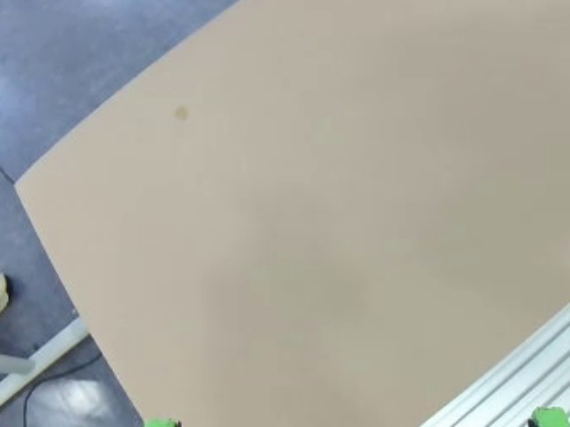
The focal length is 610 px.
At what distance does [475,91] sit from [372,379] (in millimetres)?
367

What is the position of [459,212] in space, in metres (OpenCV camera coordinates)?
(0.198, -0.002, 0.676)

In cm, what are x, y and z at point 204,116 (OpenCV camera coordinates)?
(-10.7, -12.7, 79.5)

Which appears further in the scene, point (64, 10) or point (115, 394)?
point (64, 10)

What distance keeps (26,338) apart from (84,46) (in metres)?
1.020

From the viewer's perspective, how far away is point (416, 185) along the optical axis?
69.9 centimetres

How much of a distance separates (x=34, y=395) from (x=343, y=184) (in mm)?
1416

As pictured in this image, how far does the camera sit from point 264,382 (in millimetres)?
666

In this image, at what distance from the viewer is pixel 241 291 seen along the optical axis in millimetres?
707

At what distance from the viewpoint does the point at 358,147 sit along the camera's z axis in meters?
0.731

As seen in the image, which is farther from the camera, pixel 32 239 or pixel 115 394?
pixel 32 239

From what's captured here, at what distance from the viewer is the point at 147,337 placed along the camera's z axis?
71.6 centimetres

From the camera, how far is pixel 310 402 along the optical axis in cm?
64.7

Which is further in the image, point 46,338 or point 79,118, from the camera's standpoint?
point 79,118

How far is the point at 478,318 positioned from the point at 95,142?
0.555m

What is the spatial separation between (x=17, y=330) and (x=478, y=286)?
5.163 feet

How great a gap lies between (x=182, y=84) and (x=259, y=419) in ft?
1.478

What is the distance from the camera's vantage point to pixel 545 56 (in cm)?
71.3

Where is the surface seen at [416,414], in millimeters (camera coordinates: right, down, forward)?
(138, 214, 617)

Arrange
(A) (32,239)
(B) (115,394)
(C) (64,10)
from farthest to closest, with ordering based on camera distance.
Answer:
(C) (64,10), (A) (32,239), (B) (115,394)

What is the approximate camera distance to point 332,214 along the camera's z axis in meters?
0.711

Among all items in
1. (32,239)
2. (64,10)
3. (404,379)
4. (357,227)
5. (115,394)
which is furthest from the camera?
(64,10)

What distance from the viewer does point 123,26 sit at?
204.9 centimetres
